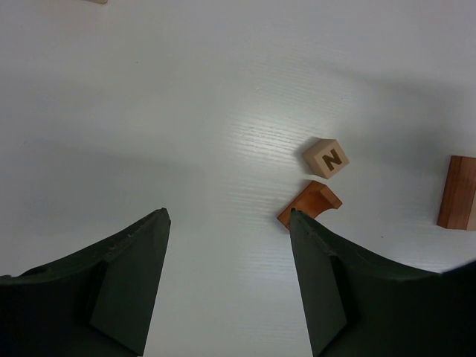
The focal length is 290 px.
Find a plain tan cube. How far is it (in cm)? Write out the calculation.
Position in the image: (326, 159)
Opposite edges: (316, 143), (335, 172)
Size in the image = √((335 − 316)² + (172 − 143)²) = 35 px
Physical size ≈ 3.7 cm
Distance from the camera = focal length × physical size ÷ size in the image = 290 × 3.7 ÷ 35 = 30.7 cm
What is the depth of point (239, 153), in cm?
30.4
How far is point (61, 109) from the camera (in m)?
0.27
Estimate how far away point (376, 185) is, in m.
0.34
